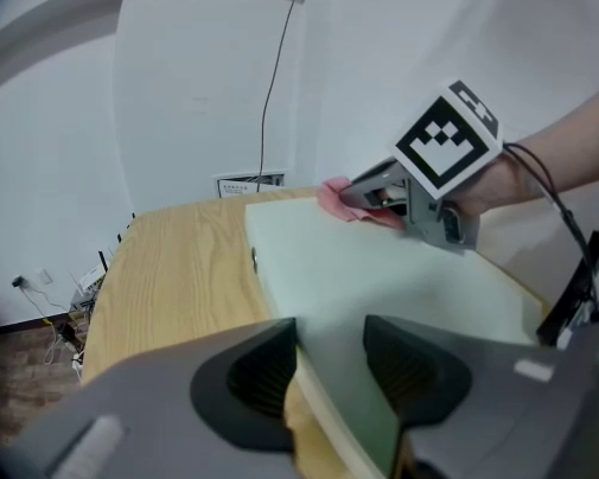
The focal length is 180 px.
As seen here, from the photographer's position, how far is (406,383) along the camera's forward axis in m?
0.054

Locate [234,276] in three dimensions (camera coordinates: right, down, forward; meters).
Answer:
(-0.084, 0.048, 0.225)

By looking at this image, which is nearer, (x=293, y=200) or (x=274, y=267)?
(x=274, y=267)

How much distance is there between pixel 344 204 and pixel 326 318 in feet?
0.547

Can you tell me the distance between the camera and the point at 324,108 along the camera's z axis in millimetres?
600

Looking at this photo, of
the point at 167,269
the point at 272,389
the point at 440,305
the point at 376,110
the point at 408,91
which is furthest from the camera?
the point at 376,110

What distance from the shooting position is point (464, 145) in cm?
8.1

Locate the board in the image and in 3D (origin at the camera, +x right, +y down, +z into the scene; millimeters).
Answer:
(395,281), at (73, 34, 124)

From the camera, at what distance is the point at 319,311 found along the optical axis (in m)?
0.114

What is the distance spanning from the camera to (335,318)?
0.111 m

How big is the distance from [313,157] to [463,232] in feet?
2.311

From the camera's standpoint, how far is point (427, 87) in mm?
254

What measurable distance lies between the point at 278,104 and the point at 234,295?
700 millimetres

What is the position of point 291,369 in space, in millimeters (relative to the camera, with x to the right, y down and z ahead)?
(-7, 77, 95)

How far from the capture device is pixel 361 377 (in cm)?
8.4

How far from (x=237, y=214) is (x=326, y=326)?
0.299m

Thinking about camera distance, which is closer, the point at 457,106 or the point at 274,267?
the point at 457,106

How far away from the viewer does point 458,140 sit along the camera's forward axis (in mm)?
82
